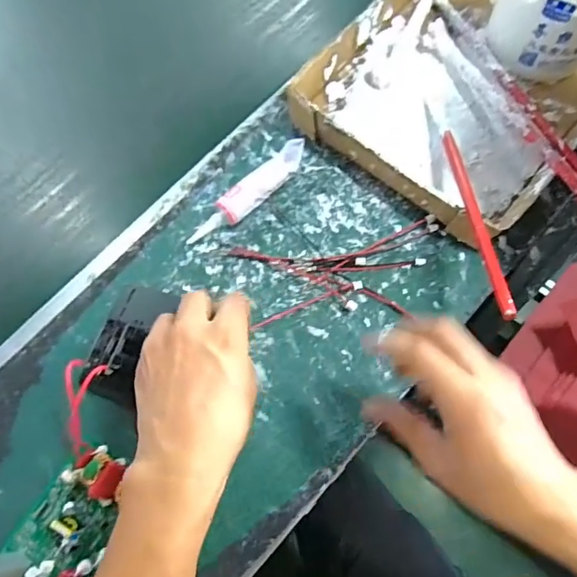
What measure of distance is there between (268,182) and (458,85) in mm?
221

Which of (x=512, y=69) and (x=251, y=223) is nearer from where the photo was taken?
(x=251, y=223)

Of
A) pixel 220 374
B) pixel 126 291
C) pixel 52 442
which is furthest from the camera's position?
pixel 126 291

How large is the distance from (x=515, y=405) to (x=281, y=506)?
0.639 feet

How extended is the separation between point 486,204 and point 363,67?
7.56 inches

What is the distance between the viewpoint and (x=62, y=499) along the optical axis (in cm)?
36.3

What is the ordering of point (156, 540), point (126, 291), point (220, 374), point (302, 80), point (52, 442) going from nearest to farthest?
point (156, 540) < point (220, 374) < point (52, 442) < point (126, 291) < point (302, 80)

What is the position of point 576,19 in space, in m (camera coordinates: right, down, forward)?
(0.251, -0.227, 0.441)

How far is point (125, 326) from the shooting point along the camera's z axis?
382 mm

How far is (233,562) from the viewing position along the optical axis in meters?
0.337

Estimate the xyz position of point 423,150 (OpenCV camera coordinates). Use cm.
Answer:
(13.1, -12.6, 47.4)

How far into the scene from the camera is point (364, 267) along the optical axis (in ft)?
1.406

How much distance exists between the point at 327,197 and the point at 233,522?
0.980 ft

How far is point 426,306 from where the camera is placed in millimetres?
412

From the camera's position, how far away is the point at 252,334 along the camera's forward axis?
410 millimetres

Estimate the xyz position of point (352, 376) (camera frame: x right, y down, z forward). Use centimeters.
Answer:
(5.4, 7.5, 38.9)

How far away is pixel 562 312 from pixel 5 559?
948 millimetres

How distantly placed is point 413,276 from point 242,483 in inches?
9.05

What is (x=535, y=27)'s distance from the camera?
46.0 cm

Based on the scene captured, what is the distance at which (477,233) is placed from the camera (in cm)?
37.6

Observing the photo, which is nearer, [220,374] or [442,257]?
[220,374]

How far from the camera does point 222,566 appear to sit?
1.105ft

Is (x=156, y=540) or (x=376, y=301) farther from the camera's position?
(x=376, y=301)
